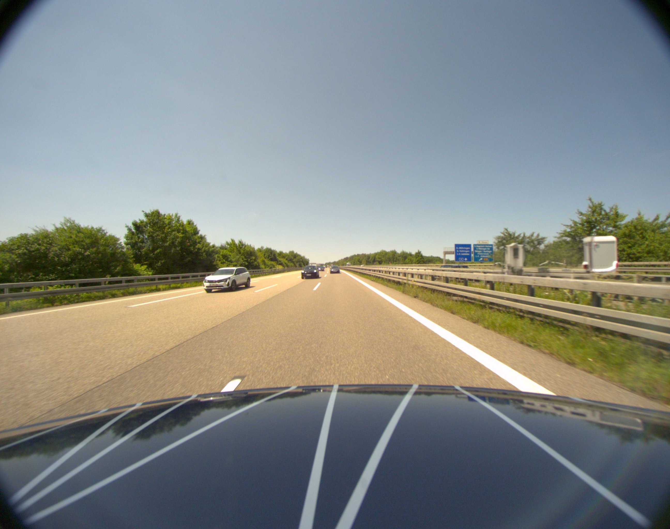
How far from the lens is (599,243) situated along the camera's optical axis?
11.8m

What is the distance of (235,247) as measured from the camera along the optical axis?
43537mm

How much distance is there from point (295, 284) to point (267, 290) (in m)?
5.55

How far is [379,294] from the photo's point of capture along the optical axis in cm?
1236

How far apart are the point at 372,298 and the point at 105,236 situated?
1915 cm

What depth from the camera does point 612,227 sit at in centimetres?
2271

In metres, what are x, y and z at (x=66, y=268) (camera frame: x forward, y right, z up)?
(14.19, -16.25, -0.06)

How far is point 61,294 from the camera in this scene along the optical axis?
11.7 m

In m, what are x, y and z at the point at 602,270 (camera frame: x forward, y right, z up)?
(11.76, 13.29, -0.15)

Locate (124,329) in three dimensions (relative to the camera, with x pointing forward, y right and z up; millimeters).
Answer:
(6823, -6151, -1816)

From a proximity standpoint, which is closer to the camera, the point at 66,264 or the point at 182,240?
the point at 66,264

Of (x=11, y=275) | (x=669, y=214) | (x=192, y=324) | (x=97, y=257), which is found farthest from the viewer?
(x=669, y=214)

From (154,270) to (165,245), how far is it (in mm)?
2457

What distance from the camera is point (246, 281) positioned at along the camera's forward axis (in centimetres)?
1810

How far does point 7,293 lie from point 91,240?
4.86m

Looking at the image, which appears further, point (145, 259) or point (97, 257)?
point (145, 259)

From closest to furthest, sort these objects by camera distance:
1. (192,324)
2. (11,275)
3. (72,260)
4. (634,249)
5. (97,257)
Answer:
(192,324) < (634,249) < (11,275) < (72,260) < (97,257)

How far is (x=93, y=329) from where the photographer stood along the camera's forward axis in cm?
693

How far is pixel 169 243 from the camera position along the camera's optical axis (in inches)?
881

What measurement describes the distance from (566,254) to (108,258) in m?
30.7

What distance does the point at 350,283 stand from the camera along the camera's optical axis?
20.0 meters

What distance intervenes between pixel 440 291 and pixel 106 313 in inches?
523

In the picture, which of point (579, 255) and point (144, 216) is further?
point (144, 216)
